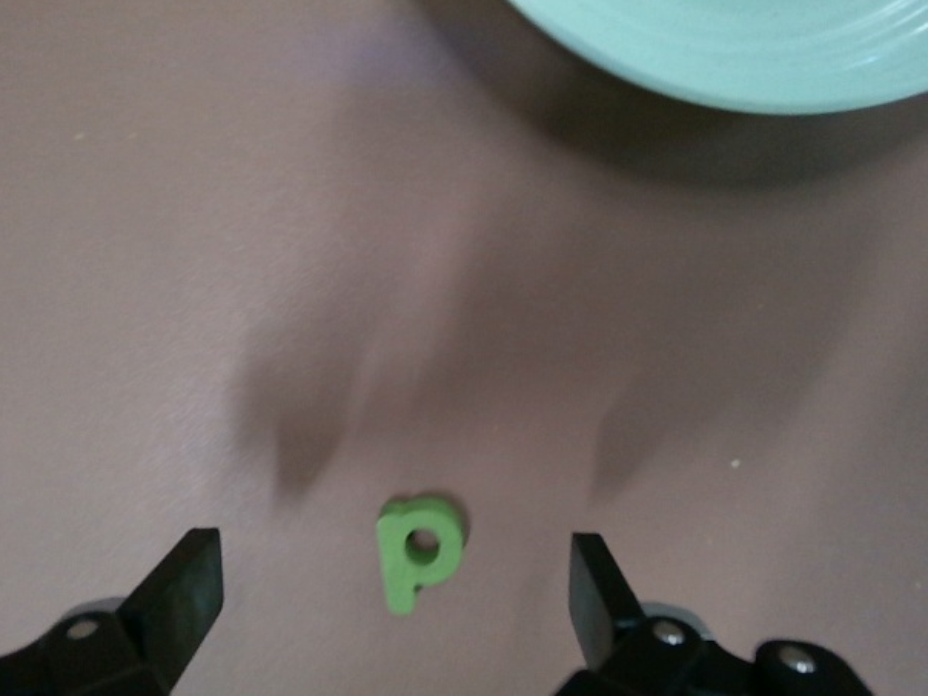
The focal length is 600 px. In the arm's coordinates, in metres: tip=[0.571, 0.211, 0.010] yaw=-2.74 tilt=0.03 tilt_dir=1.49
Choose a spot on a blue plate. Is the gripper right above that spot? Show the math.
Blue plate: pixel (779, 36)
Where the gripper would land: (403, 530)
Error right in the image: about 0.098 m
Error up in the image: about 0.133 m
Image right, in the arm's axes = (cos(yaw), sin(yaw)) = (cos(-2.74), sin(-2.74)) = (-0.920, -0.391)
Image up, in the arm's axes = (-sin(yaw), cos(yaw)) = (0.391, -0.920)
Move = error right * image right + error up * image up = 0.098 * (-0.920, -0.391) + 0.133 * (0.391, -0.920) = (-0.038, -0.161) m
New position = tip + move = (0.571, 0.211) + (-0.038, -0.161) = (0.533, 0.050) m
Distance to move = sqrt((-0.038)^2 + (-0.161)^2) = 0.165 m
Lined up (within 0.02 m)? 0.165 >= 0.02, so no
